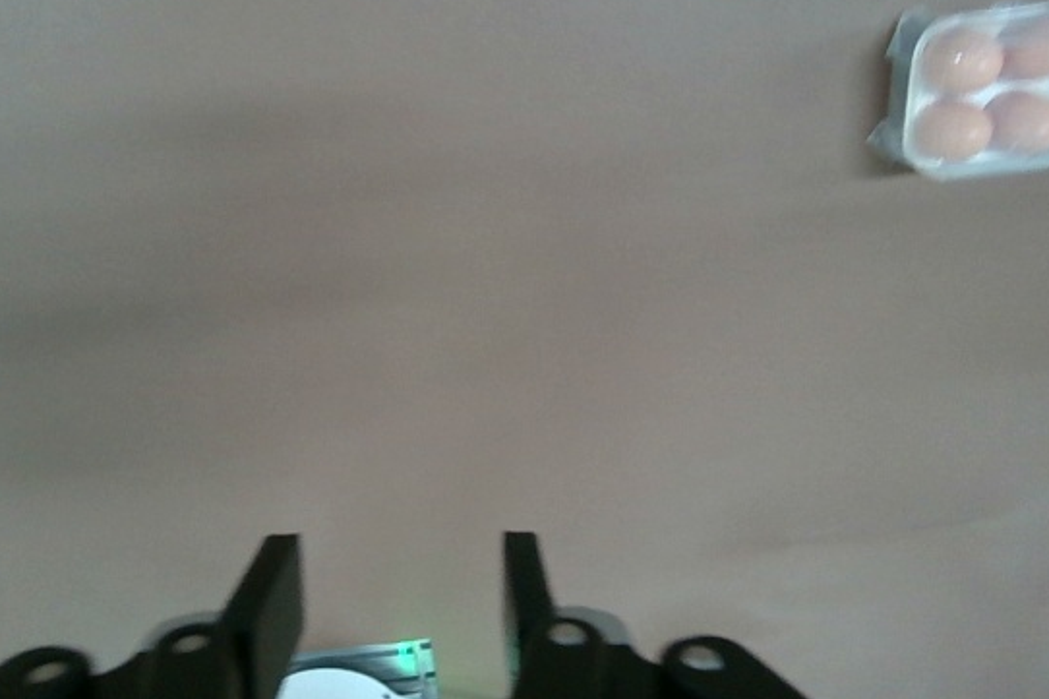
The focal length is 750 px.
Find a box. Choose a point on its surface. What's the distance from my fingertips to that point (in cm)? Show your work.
Where the fingertips would meet: pixel (402, 572), depth ≈ 16.4 cm
Box: pixel (984, 93), depth ≈ 48.6 cm
Forward = object depth − fingertip depth = 48.6 − 16.4 = 32.2 cm
Right of the fingertips ≈ 36.0 cm
Down from the fingertips ≈ -19.0 cm
Straight-line distance = √(forward² + right² + down²) = √(32.2² + 36.0² + (-19.0)²) = 51.9 cm
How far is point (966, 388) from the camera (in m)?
0.613
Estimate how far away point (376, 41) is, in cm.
48.9
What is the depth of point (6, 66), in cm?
48.5
